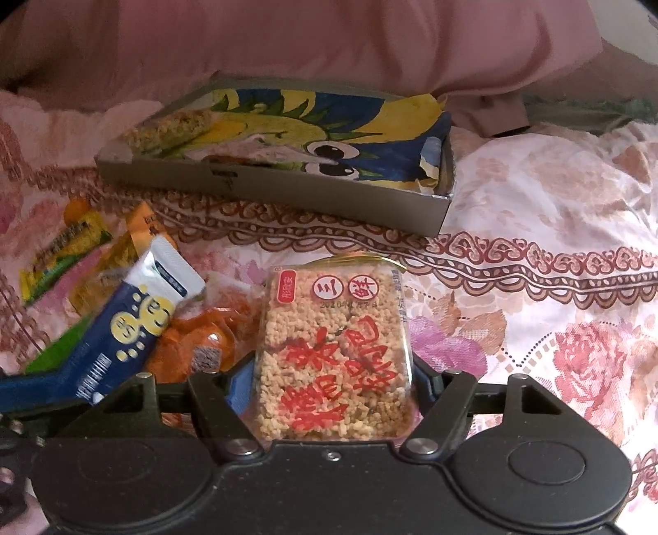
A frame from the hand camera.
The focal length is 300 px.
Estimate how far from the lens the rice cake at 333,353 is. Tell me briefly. It's 12.4 cm away.
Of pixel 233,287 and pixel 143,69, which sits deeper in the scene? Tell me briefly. Pixel 143,69, by depth.
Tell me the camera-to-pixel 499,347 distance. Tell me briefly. Close to 16.8 cm.
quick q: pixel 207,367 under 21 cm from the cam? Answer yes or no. Yes
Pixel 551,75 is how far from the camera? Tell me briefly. It's roughly 27.4 cm from the lens.
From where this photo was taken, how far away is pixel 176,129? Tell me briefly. Roughly 28.0 cm from the viewpoint.
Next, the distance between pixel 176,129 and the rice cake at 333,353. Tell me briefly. 30.7 cm or so.
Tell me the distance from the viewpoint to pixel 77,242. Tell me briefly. Its depth is about 20.6 cm.
